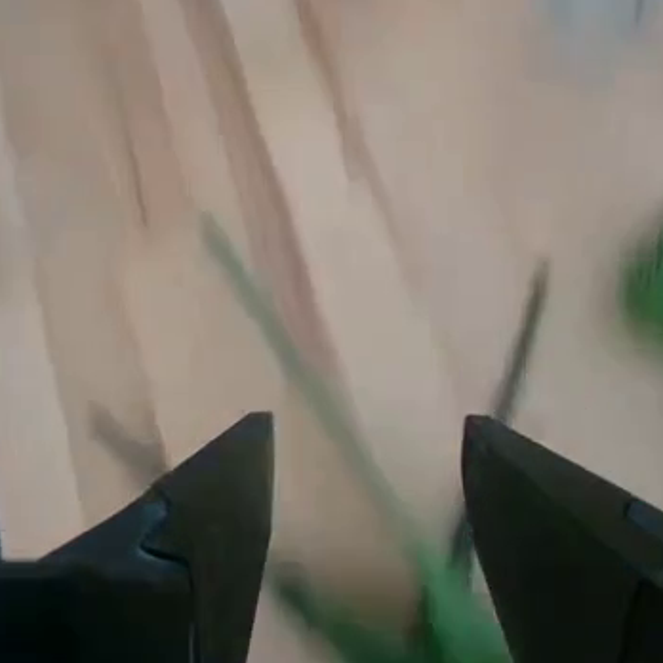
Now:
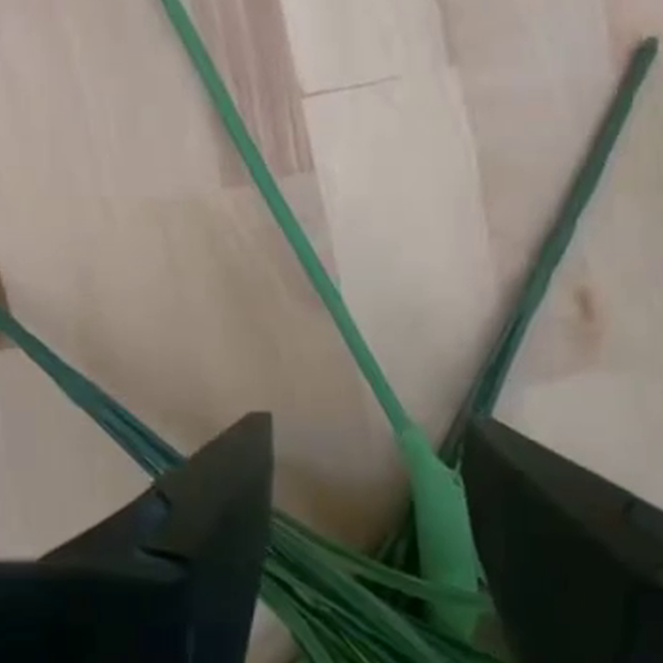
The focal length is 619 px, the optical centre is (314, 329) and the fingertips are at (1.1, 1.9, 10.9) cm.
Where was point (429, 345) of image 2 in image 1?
[427, 480]
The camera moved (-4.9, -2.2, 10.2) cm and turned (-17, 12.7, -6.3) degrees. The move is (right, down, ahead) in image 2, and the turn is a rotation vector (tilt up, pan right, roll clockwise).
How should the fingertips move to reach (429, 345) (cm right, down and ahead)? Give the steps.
In image 1: (427, 480)
Lens distortion: small
With the camera's turn undone = (427, 480) rotated by (17, -12.7, 6.3) degrees = (280, 296)
Parallax in x = 280 - 429 = -149 px
Pixels from centre = 280 - 314 = -34 px
Depth = (focal length × move right - pixels from centre × move ahead) / parallax = (619 × (-4.9) - (-34) × 10.2) / (-149) = (-3033.1 - (-346.8)) / (-149) = -2686.3 / (-149) = 18.0 cm
Right of the camera = (x - centre x) × depth / focal length = (429 - 314) × 18.0 / 619 = 3.3 cm
Down from the camera = (y - centre y) × depth / focal length = (345 - 329) × 18.0 / 619 = 0.5 cm
From the fingertips = (right, down, depth) - fingertips = (3.3, 0.5, 18.0) - (1.1, 1.9, 10.9) = (2.2, -1.4, 7.1) cm
Between the fingers? no
